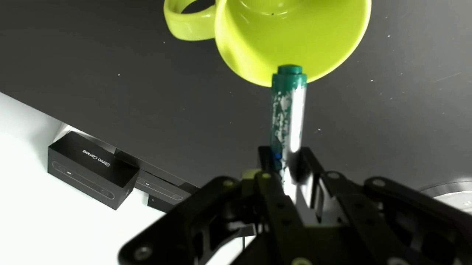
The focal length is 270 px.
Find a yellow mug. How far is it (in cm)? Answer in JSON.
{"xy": [271, 33], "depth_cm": 21.4}
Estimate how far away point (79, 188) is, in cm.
68.9
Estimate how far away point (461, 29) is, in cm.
25.9
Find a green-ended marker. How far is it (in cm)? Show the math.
Location: (289, 79)
Opposite edges: (271, 132), (301, 133)
Size in the image = sqrt((301 - 271)**2 + (133 - 132)**2) = 30 px
True size ~ 1.7 cm
Depth = focal length * true size / size in the image = 270 * 1.7 / 30 = 15.3 cm
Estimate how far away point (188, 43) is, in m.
0.266
